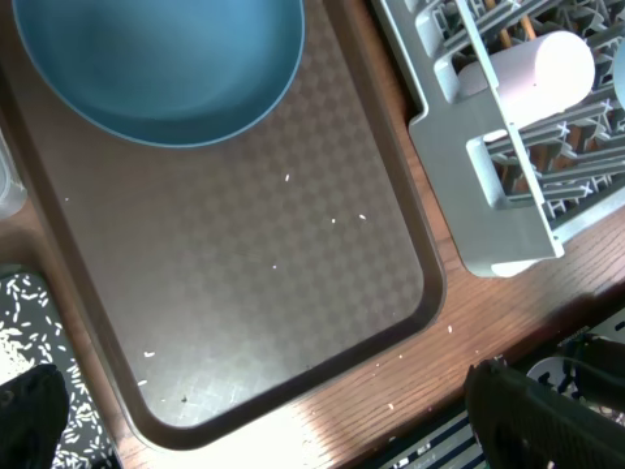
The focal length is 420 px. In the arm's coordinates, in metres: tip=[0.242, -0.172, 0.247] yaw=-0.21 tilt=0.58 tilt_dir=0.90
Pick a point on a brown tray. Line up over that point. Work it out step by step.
Brown tray: pixel (250, 253)
Spot straight below the gripper: (172, 294)
Offset right in the picture ≈ 0.063 m
Offset up in the picture ≈ 0.035 m
Picture right, in the arm's axes = (cos(yaw), sin(yaw)) = (cos(-0.21), sin(-0.21)) = (0.978, -0.208)
Picture up, in the arm's axes = (-sin(yaw), cos(yaw)) = (0.208, 0.978)
Move = offset right · picture right + offset up · picture up = 0.063 · (0.978, -0.208) + 0.035 · (0.208, 0.978) = (0.069, 0.021) m
Target = tip + move = (0.242, -0.172) + (0.069, 0.021) = (0.311, -0.151) m
Distance to move = √(0.069² + 0.021²) = 0.072 m
Lined up before the move (within 0.02 m)? 0.072 ≥ 0.02, so no
